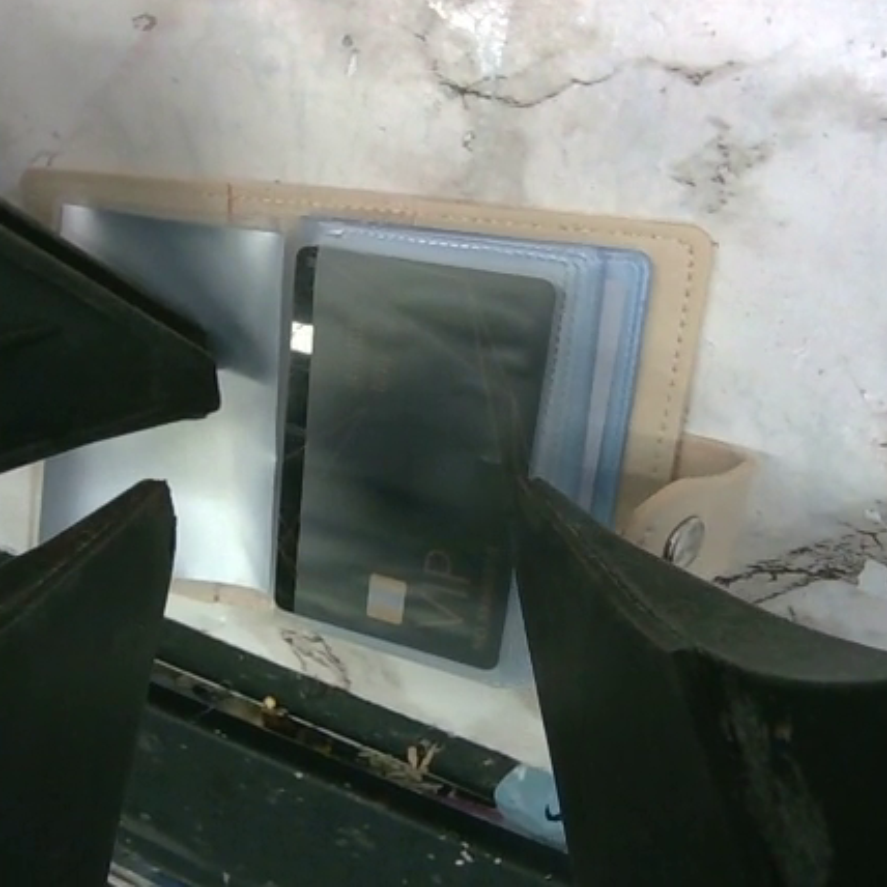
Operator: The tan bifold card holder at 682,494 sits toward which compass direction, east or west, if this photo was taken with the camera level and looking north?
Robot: east
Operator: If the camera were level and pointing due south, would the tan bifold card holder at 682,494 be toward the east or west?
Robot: west
